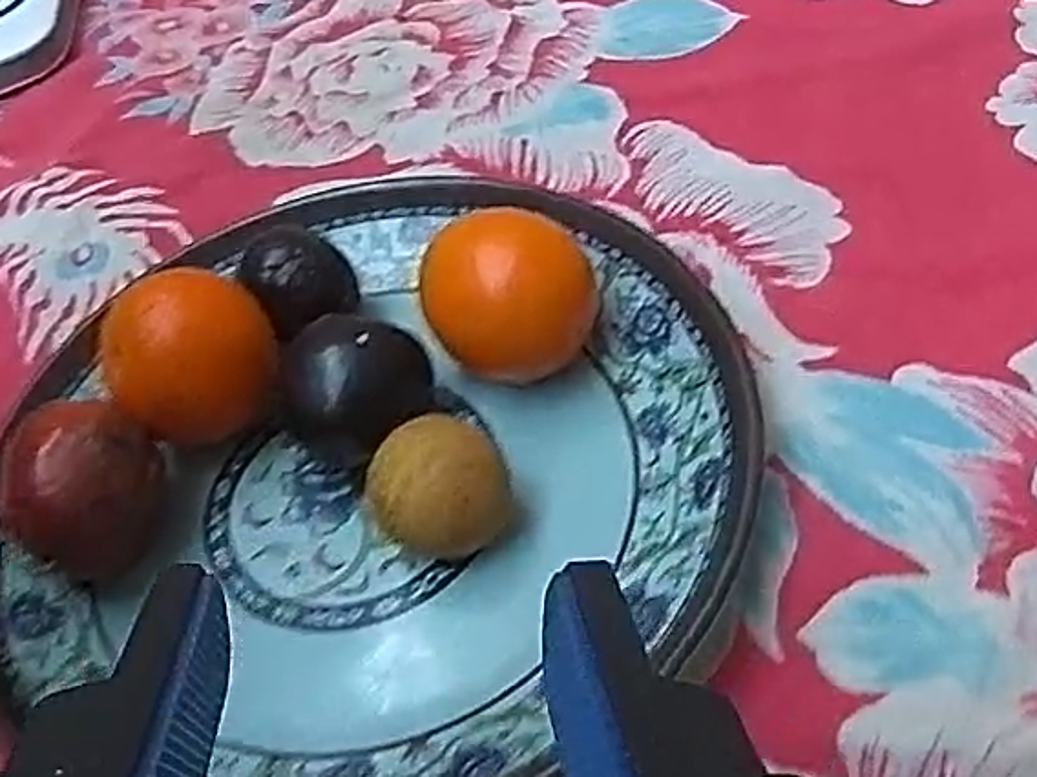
Which way does the reddish fruit near column 81, row 482 need to move, left or right, to be horizontally centred in the photo?
right

Is the small tan fruit near column 437, row 482 over 0.4 inches across?
yes

Going by the photo, to move the small tan fruit near column 437, row 482 to where the blue-patterned plate near column 628, row 469 is, would you go right or left?
right

